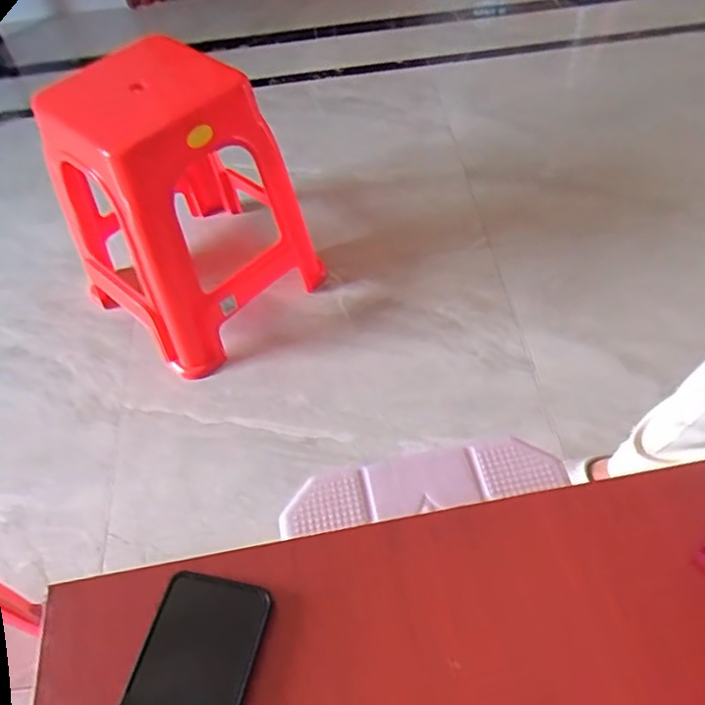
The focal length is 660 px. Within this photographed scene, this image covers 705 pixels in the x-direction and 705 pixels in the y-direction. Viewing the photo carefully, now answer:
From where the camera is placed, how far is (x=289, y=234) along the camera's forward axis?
4.212 ft

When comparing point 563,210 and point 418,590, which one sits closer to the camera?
point 418,590

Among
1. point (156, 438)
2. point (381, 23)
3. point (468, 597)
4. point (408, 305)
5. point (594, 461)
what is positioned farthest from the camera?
point (381, 23)

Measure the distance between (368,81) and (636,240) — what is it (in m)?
0.941

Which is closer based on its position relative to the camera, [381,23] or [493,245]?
[493,245]

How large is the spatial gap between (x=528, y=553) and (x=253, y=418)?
79.4 cm

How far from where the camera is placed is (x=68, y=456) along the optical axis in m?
1.184

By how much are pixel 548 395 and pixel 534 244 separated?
0.378 metres

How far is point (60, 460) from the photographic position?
3.878 feet

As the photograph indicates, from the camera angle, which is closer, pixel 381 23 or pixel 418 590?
pixel 418 590

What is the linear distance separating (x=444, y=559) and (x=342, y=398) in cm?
76.6

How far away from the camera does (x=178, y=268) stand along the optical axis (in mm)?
1164

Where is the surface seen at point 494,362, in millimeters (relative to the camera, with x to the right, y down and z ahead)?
(272, 20, 1261)

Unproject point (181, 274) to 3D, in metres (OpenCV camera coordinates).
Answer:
(-0.304, -0.139, 1.170)

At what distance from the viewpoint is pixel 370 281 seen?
1.429m

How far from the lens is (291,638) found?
453mm

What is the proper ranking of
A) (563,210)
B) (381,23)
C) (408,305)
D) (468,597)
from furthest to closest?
(381,23) > (563,210) > (408,305) > (468,597)

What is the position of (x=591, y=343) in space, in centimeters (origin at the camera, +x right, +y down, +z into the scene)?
(46.3, -1.8, 127.4)

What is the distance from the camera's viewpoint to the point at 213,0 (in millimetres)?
2170

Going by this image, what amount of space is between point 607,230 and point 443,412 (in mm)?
593

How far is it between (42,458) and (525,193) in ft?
3.863

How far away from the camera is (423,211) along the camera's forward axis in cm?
154.6

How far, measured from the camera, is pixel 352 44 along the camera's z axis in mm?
2043
